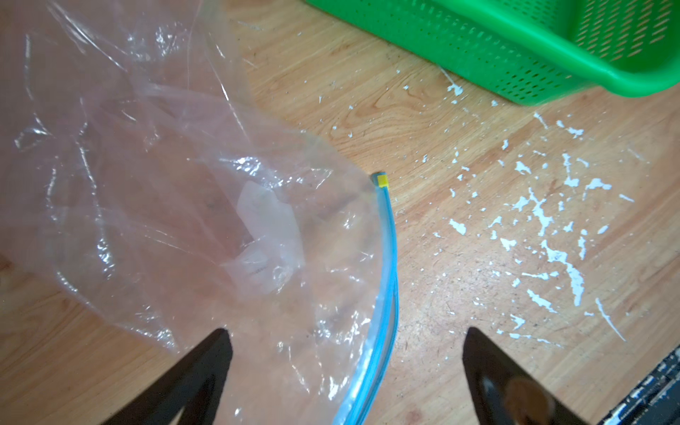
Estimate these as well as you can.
the spot at pixel x=596, y=302 distance from viewpoint (cm):
25.1
the spot at pixel x=194, y=228 distance from viewpoint (cm):
22.1
the spot at pixel x=571, y=272 distance from viewpoint (cm):
25.2
the spot at pixel x=288, y=109 distance from viewpoint (cm):
24.1
the spot at pixel x=336, y=22 distance from viewpoint (cm):
25.5
